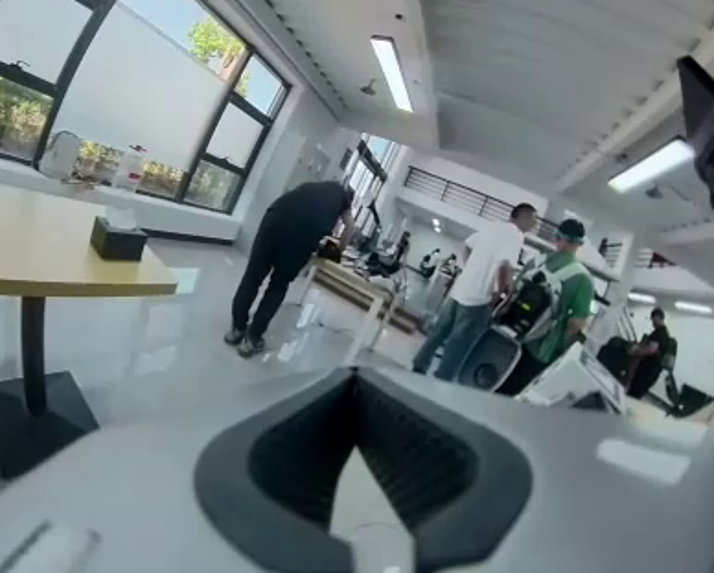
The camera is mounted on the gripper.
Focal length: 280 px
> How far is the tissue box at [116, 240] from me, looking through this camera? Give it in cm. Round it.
The distance from the camera to the tissue box at [116, 240] is 52 cm.
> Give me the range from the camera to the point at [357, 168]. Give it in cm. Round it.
The point at [357, 168] sits 462 cm from the camera.
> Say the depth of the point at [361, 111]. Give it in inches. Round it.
The camera sees the point at [361, 111] at a depth of 157 in.
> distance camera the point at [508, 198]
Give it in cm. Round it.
Along the camera's viewing axis, the point at [508, 198] is 456 cm out.
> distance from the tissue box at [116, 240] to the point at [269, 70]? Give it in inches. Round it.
The Euclidean distance from the tissue box at [116, 240] to the point at [269, 70] measures 141 in.
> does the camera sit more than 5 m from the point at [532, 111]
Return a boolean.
False
